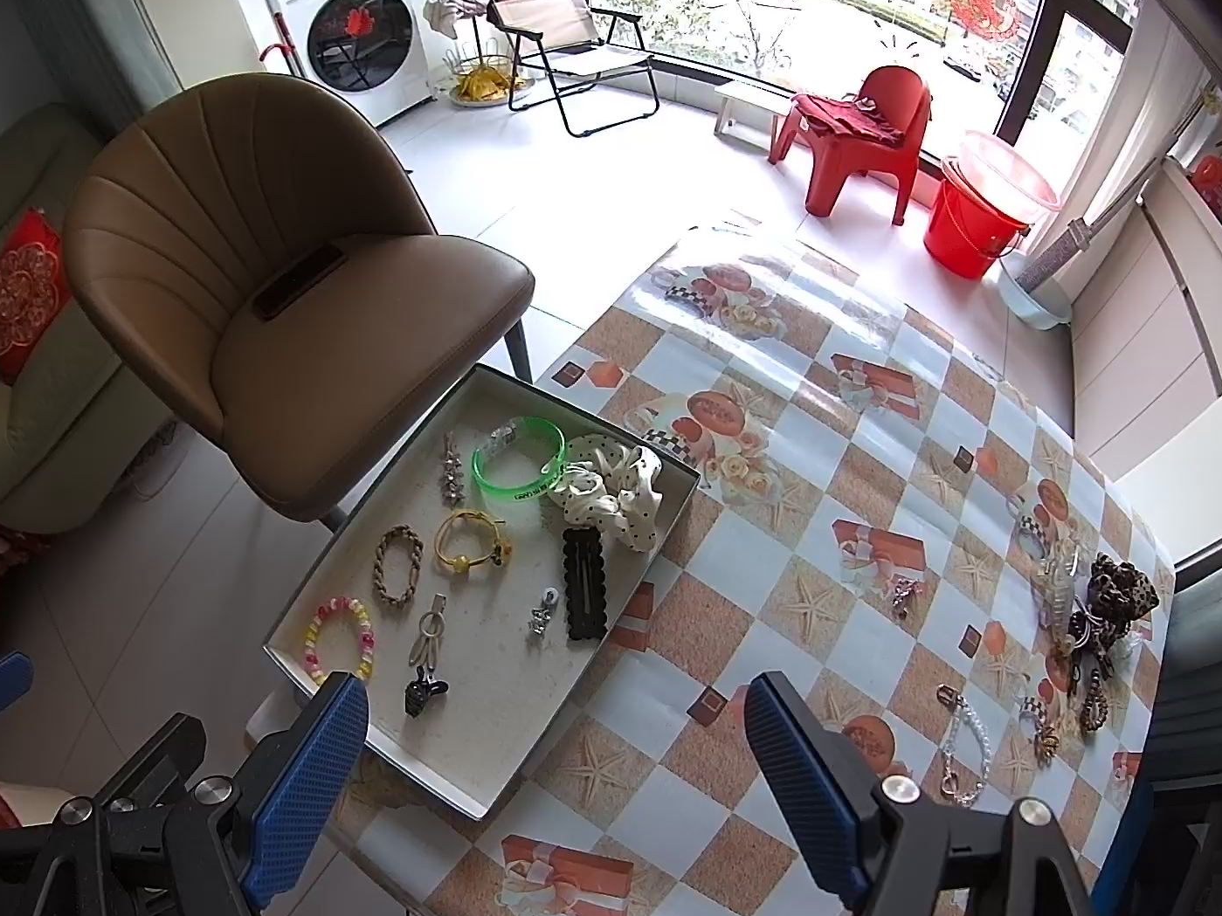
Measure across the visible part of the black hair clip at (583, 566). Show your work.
Real size ≈ 8.2 cm
Edge pixels: (581, 527), (587, 640)
Size in the image = √((587 - 581)² + (640 - 527)²) = 113 px
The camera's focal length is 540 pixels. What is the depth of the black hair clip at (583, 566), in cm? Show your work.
Distance from the camera = focal length · real size / size in the image = 540 · 8.2 / 113 = 39.2 cm
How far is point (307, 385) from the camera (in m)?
0.64
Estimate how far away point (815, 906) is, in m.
0.29
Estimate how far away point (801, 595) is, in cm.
38.2
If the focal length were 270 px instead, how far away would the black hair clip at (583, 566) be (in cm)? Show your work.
Distance from the camera = focal length · real size / size in the image = 270 · 8.2 / 113 = 19.6 cm
